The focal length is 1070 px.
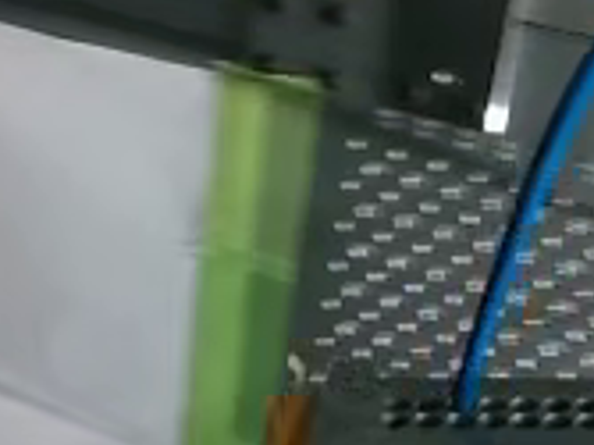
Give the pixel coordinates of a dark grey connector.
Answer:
(485,443)

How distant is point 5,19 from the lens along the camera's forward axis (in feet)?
1.902

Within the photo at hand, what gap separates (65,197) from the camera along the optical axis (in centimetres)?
58.0

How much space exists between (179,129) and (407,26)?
0.423 ft

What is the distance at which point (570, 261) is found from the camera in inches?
18.55

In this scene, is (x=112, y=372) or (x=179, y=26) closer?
(x=179, y=26)

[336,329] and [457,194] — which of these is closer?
[457,194]

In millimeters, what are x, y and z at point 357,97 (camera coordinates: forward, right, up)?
(500, 28, 57)

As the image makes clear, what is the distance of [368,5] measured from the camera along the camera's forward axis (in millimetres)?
490

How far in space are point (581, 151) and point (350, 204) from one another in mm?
114

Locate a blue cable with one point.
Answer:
(563, 122)

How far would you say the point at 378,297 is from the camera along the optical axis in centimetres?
51.4

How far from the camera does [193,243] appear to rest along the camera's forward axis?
0.552 metres

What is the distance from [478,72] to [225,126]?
13.0cm

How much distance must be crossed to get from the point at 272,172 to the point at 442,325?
0.110 metres

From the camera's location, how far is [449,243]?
494mm

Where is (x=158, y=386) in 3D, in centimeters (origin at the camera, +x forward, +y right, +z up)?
(57.7, -7.2, -8.6)

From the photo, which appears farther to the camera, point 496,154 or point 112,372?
point 112,372

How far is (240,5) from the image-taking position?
0.524 meters
